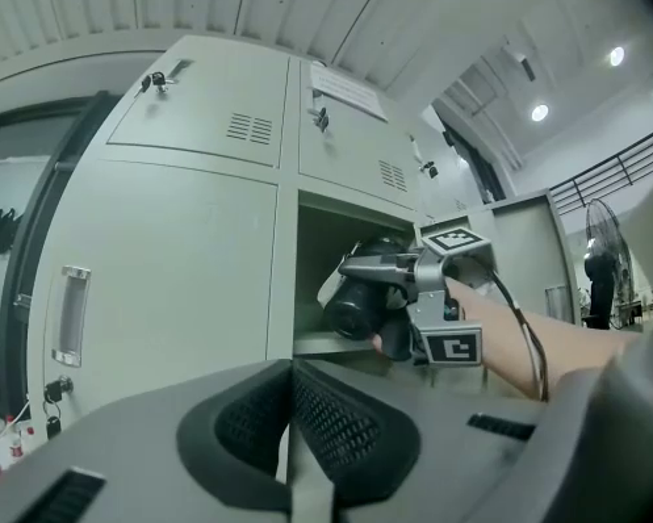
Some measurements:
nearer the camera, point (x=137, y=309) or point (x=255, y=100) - point (x=137, y=309)
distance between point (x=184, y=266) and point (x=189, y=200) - 8.5 cm
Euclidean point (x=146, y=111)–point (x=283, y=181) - 26.4 cm
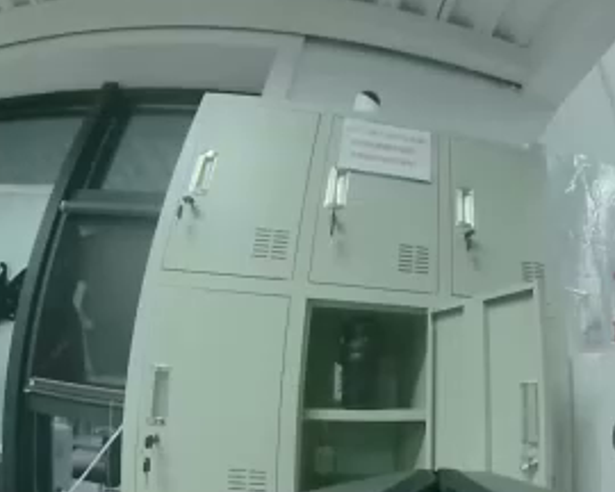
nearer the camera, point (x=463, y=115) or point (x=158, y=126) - point (x=463, y=115)
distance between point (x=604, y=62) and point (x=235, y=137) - 258.5 cm
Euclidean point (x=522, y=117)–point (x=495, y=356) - 156.5 cm
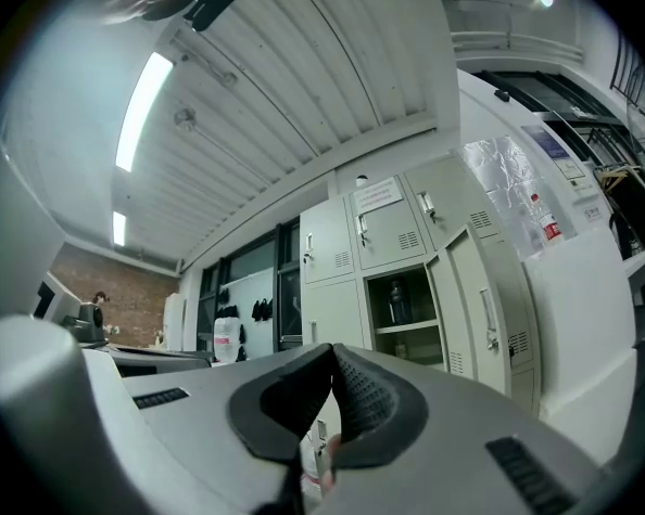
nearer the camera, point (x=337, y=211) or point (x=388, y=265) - point (x=388, y=265)
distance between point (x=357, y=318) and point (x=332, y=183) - 144.7 cm
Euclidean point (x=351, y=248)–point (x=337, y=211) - 24.5 cm
